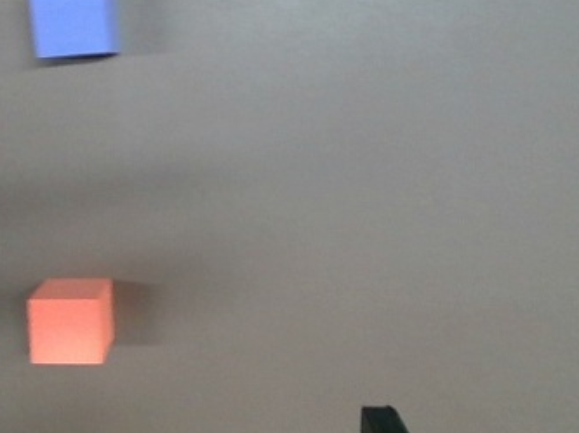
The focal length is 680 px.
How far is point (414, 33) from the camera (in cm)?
58.8
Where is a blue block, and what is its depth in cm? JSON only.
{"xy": [73, 11], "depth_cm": 53.7}
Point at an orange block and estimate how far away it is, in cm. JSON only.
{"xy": [70, 312], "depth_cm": 58.4}
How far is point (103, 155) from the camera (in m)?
0.617
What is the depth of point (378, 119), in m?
0.602
